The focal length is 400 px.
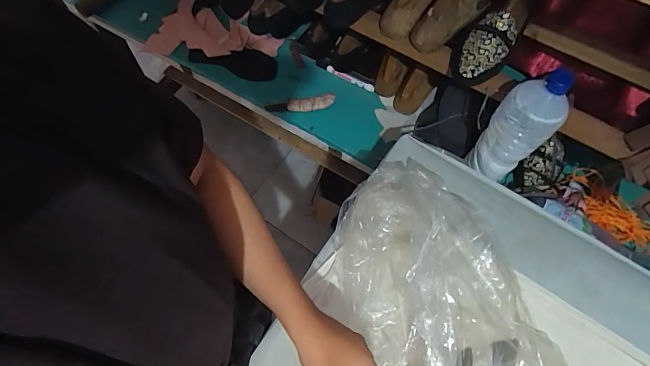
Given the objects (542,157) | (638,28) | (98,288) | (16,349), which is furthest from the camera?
(542,157)

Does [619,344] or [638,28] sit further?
[638,28]

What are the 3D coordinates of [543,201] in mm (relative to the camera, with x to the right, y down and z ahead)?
(372, 32, 681)

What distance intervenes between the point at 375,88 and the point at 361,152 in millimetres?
149

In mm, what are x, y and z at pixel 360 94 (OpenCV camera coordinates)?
(78, -194, 881)

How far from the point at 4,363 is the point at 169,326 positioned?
78 millimetres

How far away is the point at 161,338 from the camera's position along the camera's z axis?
22.7 centimetres

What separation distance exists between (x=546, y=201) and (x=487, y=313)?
10.33 inches

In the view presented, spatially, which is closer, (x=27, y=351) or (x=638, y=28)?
(x=27, y=351)

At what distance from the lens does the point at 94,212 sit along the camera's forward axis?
0.206m

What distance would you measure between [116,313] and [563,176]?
0.860m

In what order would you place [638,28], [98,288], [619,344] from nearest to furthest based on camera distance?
[98,288]
[619,344]
[638,28]

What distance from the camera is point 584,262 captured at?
59.6 centimetres

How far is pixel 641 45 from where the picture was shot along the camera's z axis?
0.686 m

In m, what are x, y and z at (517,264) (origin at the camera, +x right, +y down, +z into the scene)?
(0.283, 0.119, 0.588)

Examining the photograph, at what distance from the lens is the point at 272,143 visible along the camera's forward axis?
1517mm

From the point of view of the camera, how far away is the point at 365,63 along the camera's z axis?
0.886m

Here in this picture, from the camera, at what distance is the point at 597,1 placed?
2.178 ft

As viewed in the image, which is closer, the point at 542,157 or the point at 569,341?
the point at 569,341

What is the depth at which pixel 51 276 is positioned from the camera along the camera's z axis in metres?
0.185

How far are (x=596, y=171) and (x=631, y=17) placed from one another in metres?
0.271

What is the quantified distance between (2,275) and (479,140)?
68.6 cm

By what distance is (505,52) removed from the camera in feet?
2.057
